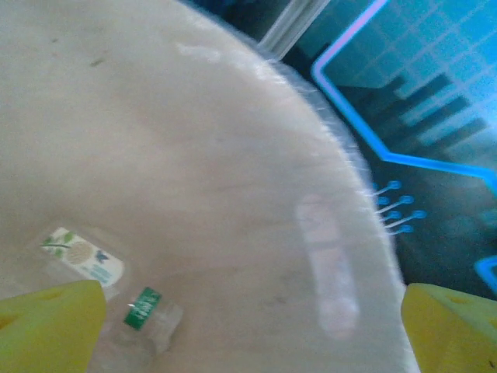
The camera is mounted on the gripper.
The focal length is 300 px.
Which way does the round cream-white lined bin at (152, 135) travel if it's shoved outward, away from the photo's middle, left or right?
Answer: Left
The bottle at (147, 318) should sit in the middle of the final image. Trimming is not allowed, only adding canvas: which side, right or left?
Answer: Left
